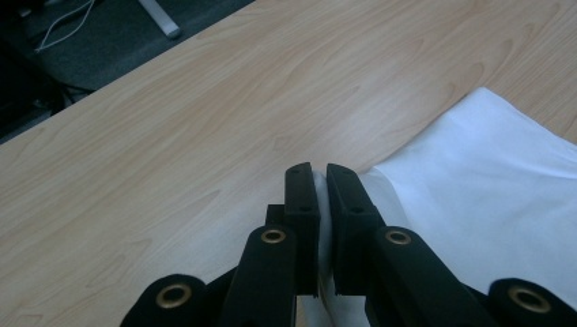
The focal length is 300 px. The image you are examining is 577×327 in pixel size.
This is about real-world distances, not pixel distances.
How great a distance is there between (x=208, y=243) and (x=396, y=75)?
0.249m

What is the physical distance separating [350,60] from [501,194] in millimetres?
194

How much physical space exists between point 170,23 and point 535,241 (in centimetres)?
156.5

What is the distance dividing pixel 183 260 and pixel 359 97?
227mm

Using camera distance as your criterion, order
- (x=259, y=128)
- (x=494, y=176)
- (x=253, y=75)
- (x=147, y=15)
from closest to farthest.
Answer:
1. (x=494, y=176)
2. (x=259, y=128)
3. (x=253, y=75)
4. (x=147, y=15)

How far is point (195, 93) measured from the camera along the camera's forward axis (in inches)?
12.76

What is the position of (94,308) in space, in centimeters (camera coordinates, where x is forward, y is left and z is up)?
(23.6, 15.7, -11.7)

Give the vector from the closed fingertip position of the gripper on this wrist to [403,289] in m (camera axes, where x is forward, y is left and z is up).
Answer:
(-0.061, -0.011, -0.015)

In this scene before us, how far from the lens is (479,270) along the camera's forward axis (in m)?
0.219

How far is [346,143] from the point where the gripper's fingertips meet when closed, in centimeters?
17.5

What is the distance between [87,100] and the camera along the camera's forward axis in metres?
0.334

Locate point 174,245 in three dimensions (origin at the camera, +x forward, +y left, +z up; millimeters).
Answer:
(252, 97, -70)

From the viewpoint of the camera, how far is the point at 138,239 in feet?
0.847

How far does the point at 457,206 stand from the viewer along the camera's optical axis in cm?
23.9

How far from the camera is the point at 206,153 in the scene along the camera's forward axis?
29.0 cm

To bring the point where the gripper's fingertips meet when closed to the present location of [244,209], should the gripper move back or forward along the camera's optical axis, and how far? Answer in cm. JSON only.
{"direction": "forward", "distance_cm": 14.8}

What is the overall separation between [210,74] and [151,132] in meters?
0.092

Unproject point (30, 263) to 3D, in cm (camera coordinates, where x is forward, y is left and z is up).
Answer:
(25.7, 22.6, -8.7)

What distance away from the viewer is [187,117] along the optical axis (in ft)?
1.018

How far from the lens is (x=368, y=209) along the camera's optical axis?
0.255 ft

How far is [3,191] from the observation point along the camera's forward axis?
0.957 ft

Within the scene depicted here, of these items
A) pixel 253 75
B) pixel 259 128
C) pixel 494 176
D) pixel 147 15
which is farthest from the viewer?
pixel 147 15

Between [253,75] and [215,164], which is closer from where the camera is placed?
[215,164]

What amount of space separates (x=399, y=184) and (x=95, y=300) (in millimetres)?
269

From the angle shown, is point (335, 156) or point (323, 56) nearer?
point (335, 156)

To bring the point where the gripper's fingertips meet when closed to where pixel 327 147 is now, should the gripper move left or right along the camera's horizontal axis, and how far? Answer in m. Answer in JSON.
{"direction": "right", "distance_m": 0.027}

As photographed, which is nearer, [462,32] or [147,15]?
[462,32]
